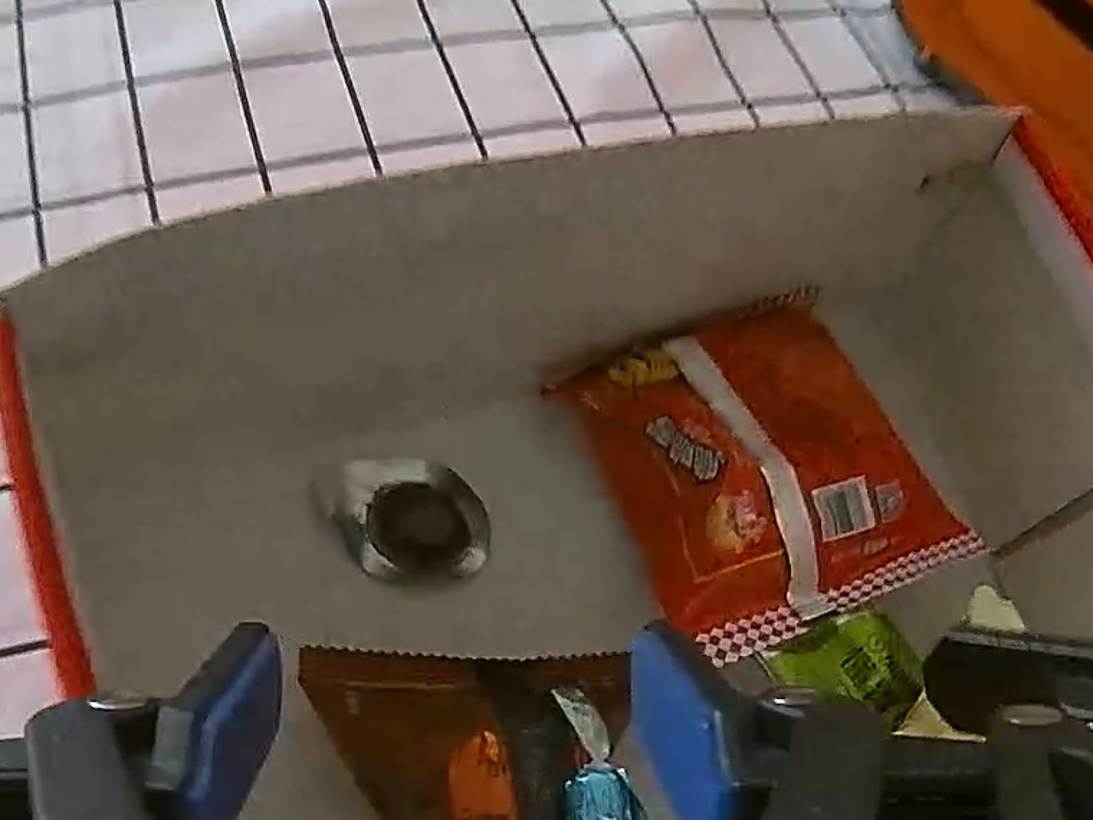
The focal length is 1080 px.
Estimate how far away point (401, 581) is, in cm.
28.9
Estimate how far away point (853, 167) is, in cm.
27.1
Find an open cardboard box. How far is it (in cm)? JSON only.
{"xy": [470, 282], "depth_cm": 25.9}
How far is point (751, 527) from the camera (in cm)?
26.7
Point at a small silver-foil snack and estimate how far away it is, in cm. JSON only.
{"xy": [413, 520], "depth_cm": 29.1}
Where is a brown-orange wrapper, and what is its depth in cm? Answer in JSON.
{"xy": [456, 786], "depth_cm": 21.5}
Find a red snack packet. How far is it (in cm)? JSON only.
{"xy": [758, 484], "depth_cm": 27.2}
